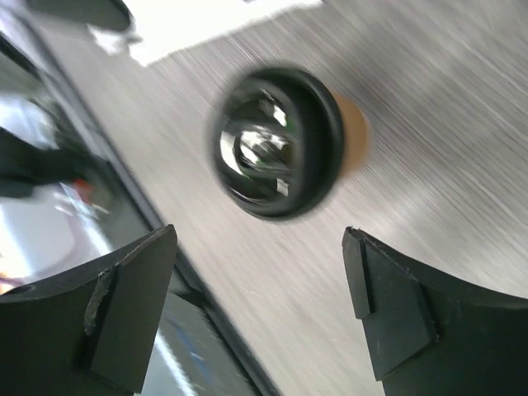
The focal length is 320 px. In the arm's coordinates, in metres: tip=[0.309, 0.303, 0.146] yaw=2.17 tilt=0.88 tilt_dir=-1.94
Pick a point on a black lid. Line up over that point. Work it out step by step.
Black lid: at (277, 143)
Going straight down, the gripper lands at: (296, 221)
Error right in the picture ≈ -0.006 m
Error up in the picture ≈ 0.041 m
Picture right, in the arm's axes = (cos(yaw), sin(yaw)) = (cos(2.17), sin(2.17)) = (-0.564, 0.826)
Picture up, in the arm's axes = (-sin(yaw), cos(yaw)) = (-0.826, -0.564)
Move = error right · picture right + error up · picture up = -0.006 · (-0.564, 0.826) + 0.041 · (-0.826, -0.564) = (-0.030, -0.028) m
Target = tip + move = (0.309, 0.303) + (-0.030, -0.028) = (0.279, 0.275) m
Distance to move = √((-0.030)² + (-0.028)²) = 0.041 m
Lined up before the move (within 0.02 m)? 0.041 ≥ 0.02, so no
